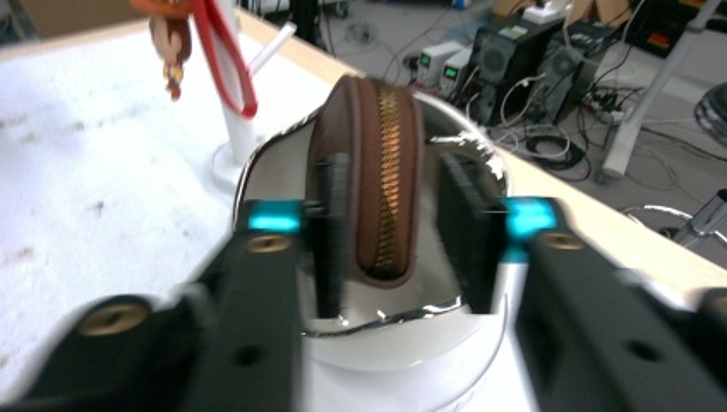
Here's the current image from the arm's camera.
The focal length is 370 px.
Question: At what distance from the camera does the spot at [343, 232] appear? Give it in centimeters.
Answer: 8.3 cm.

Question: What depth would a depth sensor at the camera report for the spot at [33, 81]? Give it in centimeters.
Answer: 39.0 cm.

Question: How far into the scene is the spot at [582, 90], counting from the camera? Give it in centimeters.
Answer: 148.0 cm.

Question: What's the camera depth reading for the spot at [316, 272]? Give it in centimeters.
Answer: 8.6 cm.

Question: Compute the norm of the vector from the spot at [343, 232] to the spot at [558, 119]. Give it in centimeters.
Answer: 165.8 cm.

